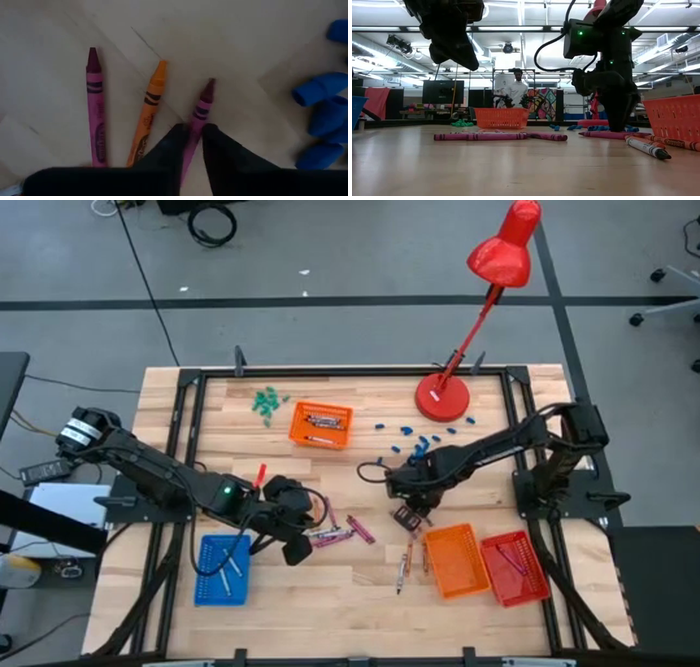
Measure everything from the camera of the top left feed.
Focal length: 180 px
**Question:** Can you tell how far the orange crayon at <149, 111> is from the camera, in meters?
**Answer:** 0.096m.

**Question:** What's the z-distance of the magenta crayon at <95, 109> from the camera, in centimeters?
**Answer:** 10.0cm.

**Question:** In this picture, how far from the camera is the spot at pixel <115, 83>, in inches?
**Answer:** 3.8in.

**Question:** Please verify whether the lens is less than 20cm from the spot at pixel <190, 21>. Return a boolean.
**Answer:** True

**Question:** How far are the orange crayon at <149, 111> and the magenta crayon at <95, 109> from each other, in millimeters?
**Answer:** 31mm.

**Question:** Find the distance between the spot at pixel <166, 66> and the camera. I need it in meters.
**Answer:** 0.090m.

